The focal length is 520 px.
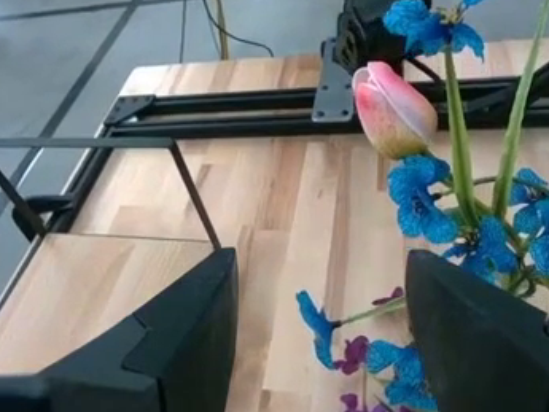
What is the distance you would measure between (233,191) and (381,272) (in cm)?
25.0

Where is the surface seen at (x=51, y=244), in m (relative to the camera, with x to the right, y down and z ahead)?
(-0.274, 0.047, 0.637)

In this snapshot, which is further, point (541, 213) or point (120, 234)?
point (120, 234)

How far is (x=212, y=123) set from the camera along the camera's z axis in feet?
2.744

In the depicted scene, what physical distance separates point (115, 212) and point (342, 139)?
34.4 centimetres

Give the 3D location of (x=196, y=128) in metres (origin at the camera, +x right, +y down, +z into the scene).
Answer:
(-0.126, -0.127, 0.835)

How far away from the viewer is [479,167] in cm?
69.1

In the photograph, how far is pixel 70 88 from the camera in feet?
9.140

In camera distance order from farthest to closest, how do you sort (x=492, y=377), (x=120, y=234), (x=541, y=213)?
1. (x=120, y=234)
2. (x=541, y=213)
3. (x=492, y=377)

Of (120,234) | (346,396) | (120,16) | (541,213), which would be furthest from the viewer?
(120,16)

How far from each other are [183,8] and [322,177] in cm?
281.3

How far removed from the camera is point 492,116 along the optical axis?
0.731 meters

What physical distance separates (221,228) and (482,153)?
1.226 ft

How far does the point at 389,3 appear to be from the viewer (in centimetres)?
51.5

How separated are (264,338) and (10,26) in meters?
3.754

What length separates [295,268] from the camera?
626 mm

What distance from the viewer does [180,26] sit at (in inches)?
119.59

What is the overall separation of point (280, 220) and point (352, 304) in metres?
0.163

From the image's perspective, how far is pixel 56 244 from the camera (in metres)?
0.635

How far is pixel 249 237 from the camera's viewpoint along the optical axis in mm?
673

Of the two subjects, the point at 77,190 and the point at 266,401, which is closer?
the point at 266,401

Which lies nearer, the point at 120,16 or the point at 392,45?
the point at 392,45

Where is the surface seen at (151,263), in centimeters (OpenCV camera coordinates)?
(-13.8, 6.4, 58.5)
